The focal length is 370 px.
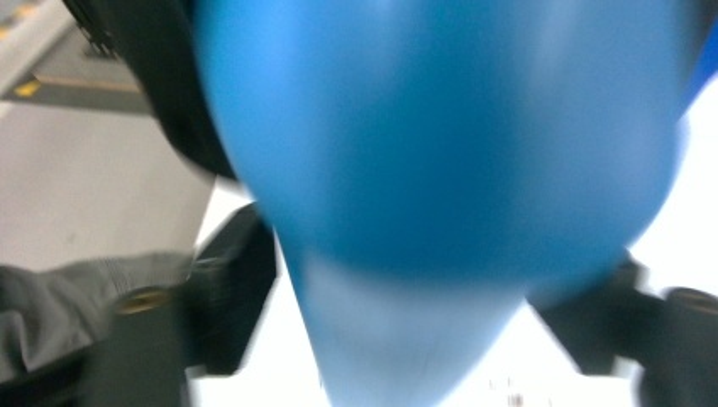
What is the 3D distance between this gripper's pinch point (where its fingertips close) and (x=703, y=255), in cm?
31.6

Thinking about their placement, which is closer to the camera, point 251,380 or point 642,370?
point 642,370

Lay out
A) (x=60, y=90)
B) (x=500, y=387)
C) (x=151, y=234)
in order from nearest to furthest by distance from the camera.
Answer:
1. (x=500, y=387)
2. (x=151, y=234)
3. (x=60, y=90)

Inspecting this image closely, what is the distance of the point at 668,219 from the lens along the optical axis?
0.303 meters

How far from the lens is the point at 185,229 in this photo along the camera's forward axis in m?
1.058

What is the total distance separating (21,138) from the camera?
4.028ft

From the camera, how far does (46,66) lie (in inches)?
53.93

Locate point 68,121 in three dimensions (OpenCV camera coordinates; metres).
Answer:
(-1.007, -0.284, 1.269)

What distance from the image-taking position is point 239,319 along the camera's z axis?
0.075 m

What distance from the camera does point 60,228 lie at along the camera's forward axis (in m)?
1.056

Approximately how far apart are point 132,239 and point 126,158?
12.08 inches

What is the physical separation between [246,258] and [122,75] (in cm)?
158.9

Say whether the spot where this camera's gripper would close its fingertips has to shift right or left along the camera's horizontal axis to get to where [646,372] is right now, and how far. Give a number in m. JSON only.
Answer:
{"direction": "right", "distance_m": 0.039}

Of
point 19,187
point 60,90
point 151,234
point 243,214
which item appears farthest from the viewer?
point 60,90

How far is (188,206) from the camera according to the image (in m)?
1.097

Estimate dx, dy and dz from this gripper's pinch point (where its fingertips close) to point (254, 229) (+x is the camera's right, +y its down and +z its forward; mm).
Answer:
(-33, 0, -27)

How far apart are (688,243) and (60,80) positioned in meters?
1.772

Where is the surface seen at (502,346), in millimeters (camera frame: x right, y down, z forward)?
(99, 99, 252)

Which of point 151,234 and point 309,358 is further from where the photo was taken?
point 151,234

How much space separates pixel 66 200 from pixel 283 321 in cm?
118.1

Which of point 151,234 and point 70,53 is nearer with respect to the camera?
point 151,234

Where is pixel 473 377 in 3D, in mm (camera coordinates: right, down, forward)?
(76, 115, 242)

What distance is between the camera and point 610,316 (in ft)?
0.224

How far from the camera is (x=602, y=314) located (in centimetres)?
6.9

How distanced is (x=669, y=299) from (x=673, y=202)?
1.075 feet

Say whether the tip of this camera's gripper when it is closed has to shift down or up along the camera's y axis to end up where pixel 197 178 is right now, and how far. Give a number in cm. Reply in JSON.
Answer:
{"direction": "up", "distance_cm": 8.2}

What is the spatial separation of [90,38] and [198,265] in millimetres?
1719
